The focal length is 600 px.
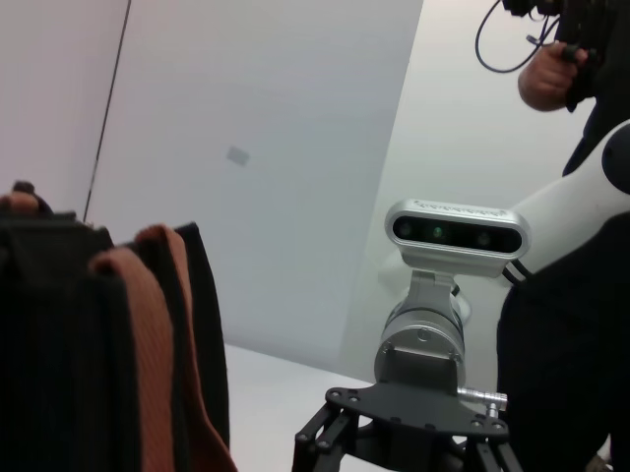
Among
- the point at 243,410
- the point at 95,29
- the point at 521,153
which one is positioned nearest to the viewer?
the point at 243,410

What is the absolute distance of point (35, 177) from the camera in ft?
2.549

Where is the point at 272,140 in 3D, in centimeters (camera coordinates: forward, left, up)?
(89.4, 5.4, 14.7)

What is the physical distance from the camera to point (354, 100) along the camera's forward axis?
885 mm

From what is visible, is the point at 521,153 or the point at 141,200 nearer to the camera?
the point at 141,200

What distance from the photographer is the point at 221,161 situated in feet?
2.963

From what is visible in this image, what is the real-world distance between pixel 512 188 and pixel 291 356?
0.963 meters

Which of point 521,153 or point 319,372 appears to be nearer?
point 319,372

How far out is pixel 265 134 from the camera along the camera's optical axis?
89.5 centimetres

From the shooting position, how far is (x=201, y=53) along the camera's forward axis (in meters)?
0.901

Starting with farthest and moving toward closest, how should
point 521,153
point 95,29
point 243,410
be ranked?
point 521,153, point 95,29, point 243,410

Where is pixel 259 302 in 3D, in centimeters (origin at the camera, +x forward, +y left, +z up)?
(91.2, 7.5, -9.7)

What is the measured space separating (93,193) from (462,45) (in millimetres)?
1099

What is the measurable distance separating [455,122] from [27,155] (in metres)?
1.173

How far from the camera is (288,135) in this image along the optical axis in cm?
89.2

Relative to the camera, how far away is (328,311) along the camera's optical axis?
0.913 meters

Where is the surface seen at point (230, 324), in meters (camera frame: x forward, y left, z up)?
(0.916, 0.119, -0.131)

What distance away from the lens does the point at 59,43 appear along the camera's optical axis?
2.501 feet

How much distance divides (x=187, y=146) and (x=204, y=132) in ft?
0.108

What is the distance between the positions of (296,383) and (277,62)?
467 mm

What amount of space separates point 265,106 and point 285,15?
13.7 centimetres

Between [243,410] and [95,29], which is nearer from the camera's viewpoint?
[243,410]

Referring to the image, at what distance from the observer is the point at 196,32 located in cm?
90.2
